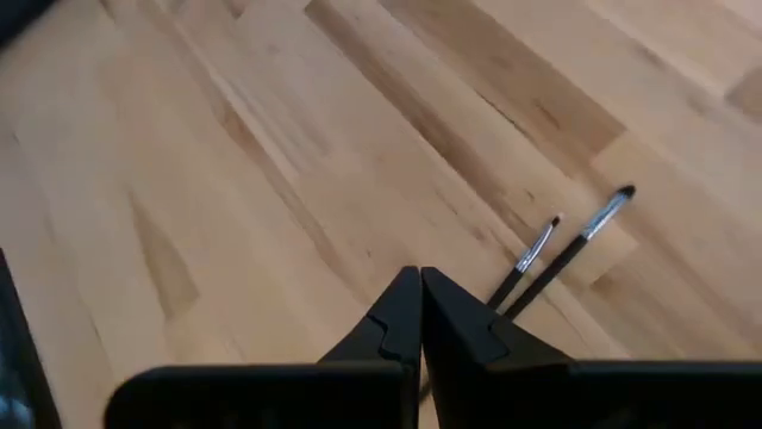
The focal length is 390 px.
**Suppose you trimmed away the right half of the picture. Would most of the slim black-handled brush at (625, 192) remain?
(A) yes
(B) no**
B

**To group a napkin with the thin brush handle at (575, 246), which side of the photo, right or left, should it be placed on?
(A) left
(B) right**
B

